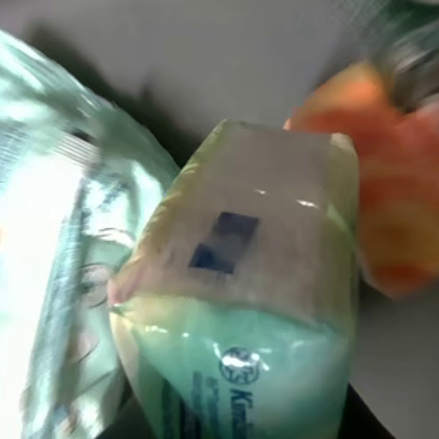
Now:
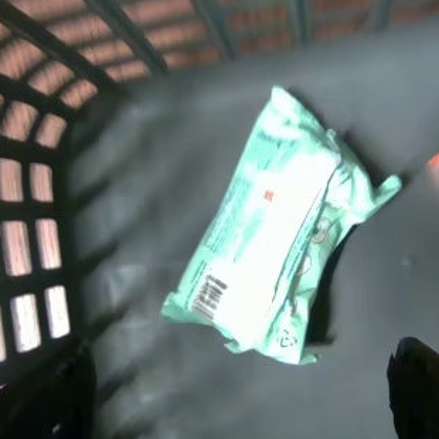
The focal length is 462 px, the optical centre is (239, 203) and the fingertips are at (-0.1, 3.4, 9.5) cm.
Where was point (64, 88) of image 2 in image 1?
out of view
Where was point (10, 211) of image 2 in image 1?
out of view
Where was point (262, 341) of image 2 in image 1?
out of view
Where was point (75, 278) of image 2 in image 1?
out of view
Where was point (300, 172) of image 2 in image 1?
[34, 187]
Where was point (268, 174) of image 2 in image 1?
out of view
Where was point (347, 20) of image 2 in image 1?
out of view
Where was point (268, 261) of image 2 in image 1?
[14, 352]
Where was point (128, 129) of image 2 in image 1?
out of view
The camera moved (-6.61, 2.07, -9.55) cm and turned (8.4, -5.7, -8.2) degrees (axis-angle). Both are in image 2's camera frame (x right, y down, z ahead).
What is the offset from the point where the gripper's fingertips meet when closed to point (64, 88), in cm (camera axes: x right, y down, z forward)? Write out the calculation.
Same point in image 1: out of view, so can't triangulate
Estimated depth ~ 22.5 cm
Right of the camera = (x - centre x) * depth / focal length = (64 - 239) * 22.5 / 462 = -8.5 cm
Down from the camera = (y - centre y) * depth / focal length = (88 - 203) * 22.5 / 462 = -5.6 cm
Offset = (right, down, depth) - fingertips = (-8.5, -5.6, 22.5) - (-0.1, 3.4, 9.5) = (-8.4, -9.0, 13.0) cm
Between the fingers? no
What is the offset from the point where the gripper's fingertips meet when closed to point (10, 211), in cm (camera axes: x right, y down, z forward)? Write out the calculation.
Same point in image 1: out of view, so can't triangulate
Estimated depth ~ 21.4 cm
Right of the camera = (x - centre x) * depth / focal length = (10 - 239) * 21.4 / 462 = -10.6 cm
Down from the camera = (y - centre y) * depth / focal length = (211 - 203) * 21.4 / 462 = 0.4 cm
Offset = (right, down, depth) - fingertips = (-10.6, 0.4, 21.4) - (-0.1, 3.4, 9.5) = (-10.5, -3.0, 11.9) cm
Between the fingers? no
